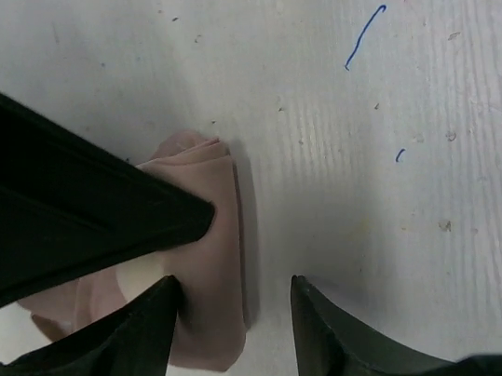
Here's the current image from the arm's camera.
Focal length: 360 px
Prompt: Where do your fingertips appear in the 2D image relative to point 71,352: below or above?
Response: above

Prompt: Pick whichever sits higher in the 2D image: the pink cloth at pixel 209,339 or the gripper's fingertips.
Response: the gripper's fingertips

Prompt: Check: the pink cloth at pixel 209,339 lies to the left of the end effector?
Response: yes

